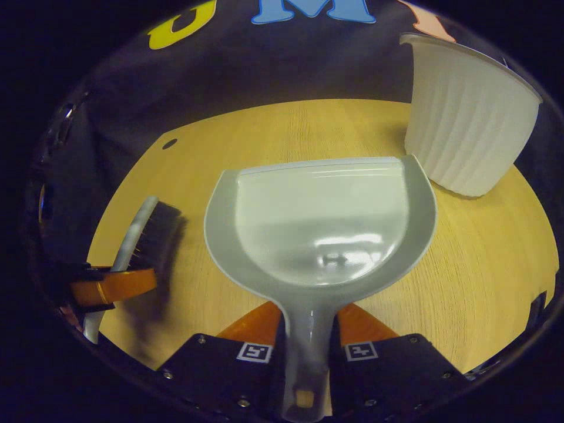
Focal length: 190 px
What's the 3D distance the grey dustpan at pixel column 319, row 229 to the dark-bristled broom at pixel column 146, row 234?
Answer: 7.8 inches
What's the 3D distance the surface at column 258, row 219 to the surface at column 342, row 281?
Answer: 3.8 inches
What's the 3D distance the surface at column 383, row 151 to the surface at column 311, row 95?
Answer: 12.2 inches
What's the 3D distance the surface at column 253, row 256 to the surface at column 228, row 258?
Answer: 0.9 inches
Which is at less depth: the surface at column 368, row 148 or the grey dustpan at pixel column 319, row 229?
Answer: the grey dustpan at pixel column 319, row 229
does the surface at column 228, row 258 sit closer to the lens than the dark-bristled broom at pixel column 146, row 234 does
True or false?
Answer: true
